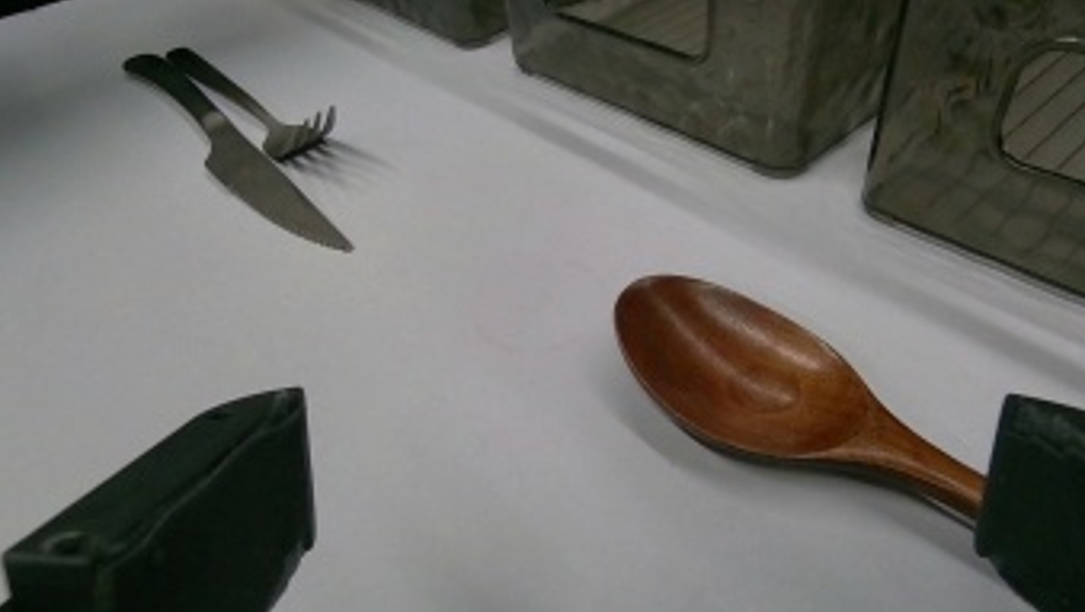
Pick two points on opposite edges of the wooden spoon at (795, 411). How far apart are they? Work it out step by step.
Real size ≈ 3.1 cm
Endpoints: (772, 462), (827, 342)
Size in the image = √((827 - 772)² + (462 - 342)²) = 132 px
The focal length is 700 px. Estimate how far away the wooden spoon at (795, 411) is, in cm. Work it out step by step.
Depth = focal length · real size / size in the image = 700 · 3.1 / 132 = 16.4 cm
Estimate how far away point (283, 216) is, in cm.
25.1
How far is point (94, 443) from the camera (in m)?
0.188
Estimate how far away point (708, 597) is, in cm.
13.8
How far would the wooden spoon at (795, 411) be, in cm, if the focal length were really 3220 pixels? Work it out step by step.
Depth = focal length · real size / size in the image = 3220 · 3.1 / 132 = 75.6 cm
